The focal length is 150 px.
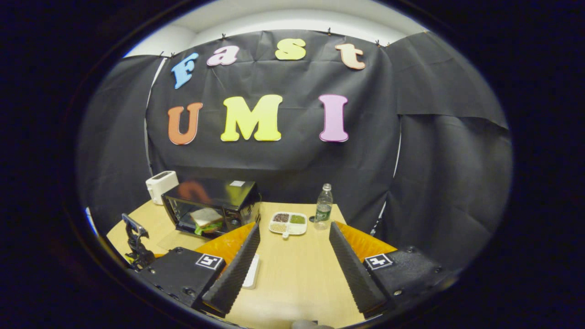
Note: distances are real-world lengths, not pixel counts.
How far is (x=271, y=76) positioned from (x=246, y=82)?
14.8 cm

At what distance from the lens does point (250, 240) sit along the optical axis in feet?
0.36

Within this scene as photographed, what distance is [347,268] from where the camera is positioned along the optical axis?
7.6 cm

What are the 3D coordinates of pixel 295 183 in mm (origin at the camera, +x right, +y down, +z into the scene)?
(8, 101, 821)

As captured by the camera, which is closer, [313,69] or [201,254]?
[201,254]

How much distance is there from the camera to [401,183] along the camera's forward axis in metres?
0.71

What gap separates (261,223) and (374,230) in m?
0.87

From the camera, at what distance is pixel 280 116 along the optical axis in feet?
2.41

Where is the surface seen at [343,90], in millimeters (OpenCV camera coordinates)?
(283, -488, 681)

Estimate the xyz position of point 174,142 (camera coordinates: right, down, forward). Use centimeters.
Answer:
(-80.8, -18.8, 72.6)

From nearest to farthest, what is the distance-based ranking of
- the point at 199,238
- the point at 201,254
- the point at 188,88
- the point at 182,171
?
the point at 201,254 < the point at 199,238 < the point at 188,88 < the point at 182,171

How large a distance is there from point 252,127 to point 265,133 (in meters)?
0.09

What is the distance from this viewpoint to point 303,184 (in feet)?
2.70

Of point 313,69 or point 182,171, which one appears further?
point 182,171

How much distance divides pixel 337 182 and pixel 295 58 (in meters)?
0.89

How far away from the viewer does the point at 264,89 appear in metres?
0.70

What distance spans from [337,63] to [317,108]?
1.283 feet

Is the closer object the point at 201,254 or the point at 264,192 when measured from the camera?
the point at 201,254

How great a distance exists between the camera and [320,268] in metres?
0.34

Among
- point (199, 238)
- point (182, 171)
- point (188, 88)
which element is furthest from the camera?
point (182, 171)

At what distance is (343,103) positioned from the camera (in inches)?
27.46

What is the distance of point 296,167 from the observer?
0.80 m

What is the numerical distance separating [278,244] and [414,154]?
844mm
